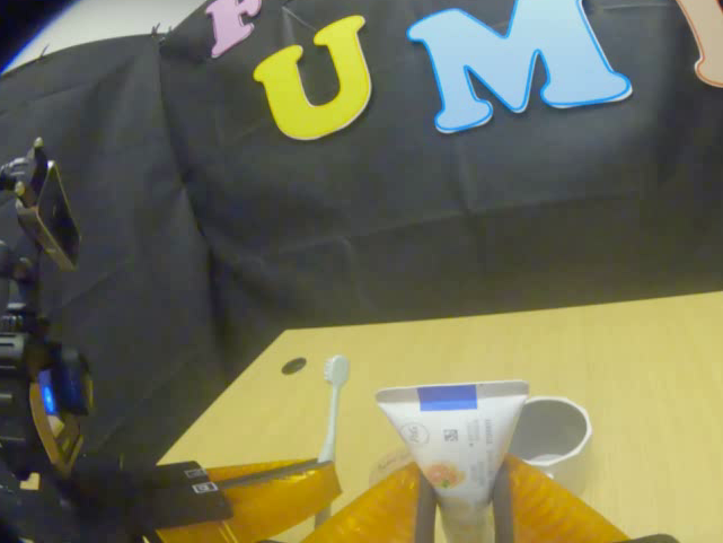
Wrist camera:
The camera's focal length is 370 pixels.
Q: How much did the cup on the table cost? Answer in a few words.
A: Can't tell from the photo.
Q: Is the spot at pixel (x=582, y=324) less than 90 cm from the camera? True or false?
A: True.
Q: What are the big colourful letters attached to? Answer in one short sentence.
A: The letters are on the black cloth hanging behind the table.
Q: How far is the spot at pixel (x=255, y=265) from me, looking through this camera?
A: 96.9 cm.
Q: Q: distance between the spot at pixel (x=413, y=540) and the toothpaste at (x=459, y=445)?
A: 4.1 cm.
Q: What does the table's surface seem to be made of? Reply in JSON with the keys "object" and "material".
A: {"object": "table", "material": "wood or wood-look laminate"}
